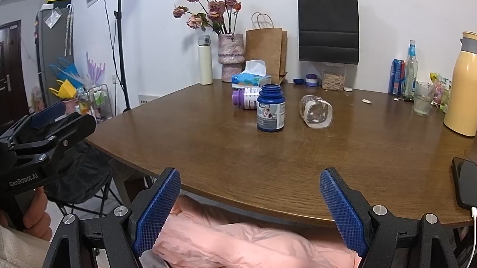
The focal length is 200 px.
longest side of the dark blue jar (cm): 10
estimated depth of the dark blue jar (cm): 43
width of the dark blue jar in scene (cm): 6
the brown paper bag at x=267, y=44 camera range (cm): 89
